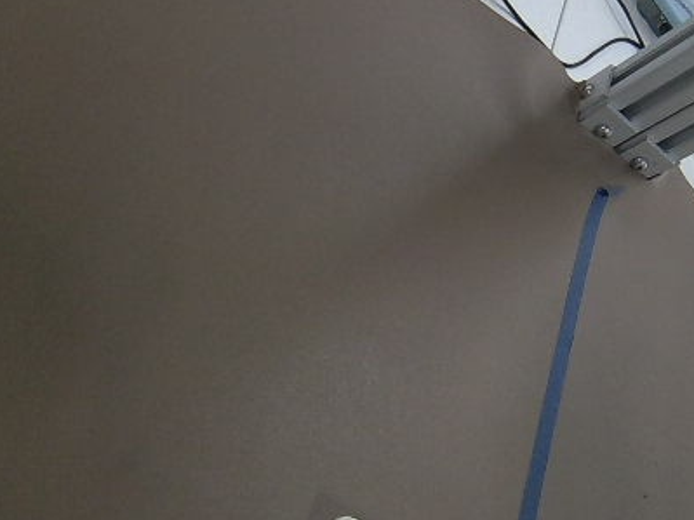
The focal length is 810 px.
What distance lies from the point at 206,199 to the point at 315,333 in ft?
0.23

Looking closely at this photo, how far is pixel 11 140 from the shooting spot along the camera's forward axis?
0.29 meters

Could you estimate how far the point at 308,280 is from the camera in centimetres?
33.9

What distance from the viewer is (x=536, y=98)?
18.06 inches

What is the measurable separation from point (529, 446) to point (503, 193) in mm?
131

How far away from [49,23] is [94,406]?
0.478ft

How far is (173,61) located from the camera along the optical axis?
0.34 m

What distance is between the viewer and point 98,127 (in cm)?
31.3

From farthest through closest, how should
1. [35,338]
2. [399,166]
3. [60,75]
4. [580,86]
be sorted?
[580,86], [399,166], [60,75], [35,338]

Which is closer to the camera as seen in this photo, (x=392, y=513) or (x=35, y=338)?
(x=35, y=338)

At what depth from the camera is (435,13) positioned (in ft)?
1.43

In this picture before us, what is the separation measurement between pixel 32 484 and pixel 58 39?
6.45 inches

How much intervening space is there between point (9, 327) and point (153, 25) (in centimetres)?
14.0

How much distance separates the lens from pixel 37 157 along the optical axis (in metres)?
0.30

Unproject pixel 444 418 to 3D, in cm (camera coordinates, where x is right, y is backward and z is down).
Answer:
(4.3, -35.2, 7.0)

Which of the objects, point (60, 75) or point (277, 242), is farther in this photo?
point (277, 242)

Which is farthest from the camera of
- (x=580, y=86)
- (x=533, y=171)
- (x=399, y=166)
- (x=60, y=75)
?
(x=580, y=86)

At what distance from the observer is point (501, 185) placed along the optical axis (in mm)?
421

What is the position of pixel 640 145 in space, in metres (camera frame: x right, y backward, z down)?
(0.170, -0.461, -0.066)

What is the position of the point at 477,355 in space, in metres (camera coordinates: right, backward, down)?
(0.061, -0.373, 0.045)

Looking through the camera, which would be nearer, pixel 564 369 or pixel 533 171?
pixel 564 369

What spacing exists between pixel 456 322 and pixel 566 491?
9.7 cm

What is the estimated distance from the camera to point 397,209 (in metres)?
0.38
